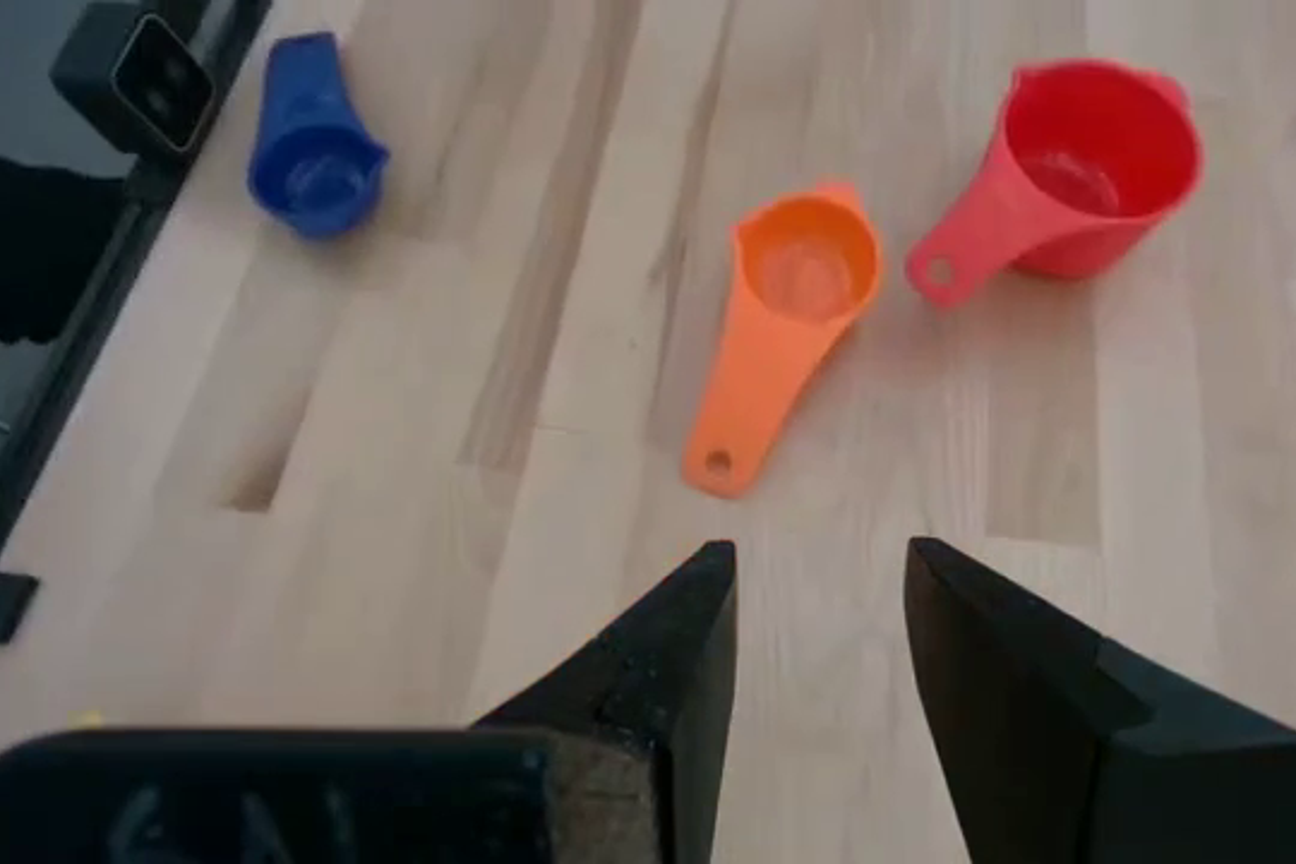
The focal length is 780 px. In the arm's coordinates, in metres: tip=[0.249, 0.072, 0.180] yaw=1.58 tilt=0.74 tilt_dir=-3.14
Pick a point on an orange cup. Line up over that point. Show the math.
Orange cup: pixel (788, 303)
Going straight down, the gripper lands at: (770, 680)
Gap right in the picture ≈ 0.009 m
Gap up in the picture ≈ 0.154 m
Picture right, in the arm's axes = (cos(yaw), sin(yaw)) = (cos(1.58), sin(1.58)) = (-0.009, 1.000)
Picture up, in the arm's axes = (-sin(yaw), cos(yaw)) = (-1.000, -0.009)
Move = gap right · picture right + gap up · picture up = 0.009 · (-0.009, 1.000) + 0.154 · (-1.000, -0.009) = (-0.154, 0.008) m
New position = tip + move = (0.249, 0.072) + (-0.154, 0.008) = (0.095, 0.080) m
Length of the move = √((-0.154)² + 0.008²) = 0.154 m
Lined up before moving (within 0.02 m)? 0.154 ≥ 0.02, so no
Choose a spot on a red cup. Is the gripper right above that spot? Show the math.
Red cup: pixel (1081, 157)
Going straight down, the gripper lands at: (770, 680)
Gap right in the picture ≈ 0.148 m
Gap up in the picture ≈ 0.235 m
Picture right, in the arm's axes = (cos(yaw), sin(yaw)) = (cos(1.58), sin(1.58)) = (-0.009, 1.000)
Picture up, in the arm's axes = (-sin(yaw), cos(yaw)) = (-1.000, -0.009)
Move = gap right · picture right + gap up · picture up = 0.148 · (-0.009, 1.000) + 0.235 · (-1.000, -0.009) = (-0.236, 0.146) m
New position = tip + move = (0.249, 0.072) + (-0.236, 0.146) = (0.013, 0.218) m
Length of the move = √((-0.236)² + 0.146²) = 0.278 m
Lined up (within 0.02 m)? 0.278 ≥ 0.02, so no
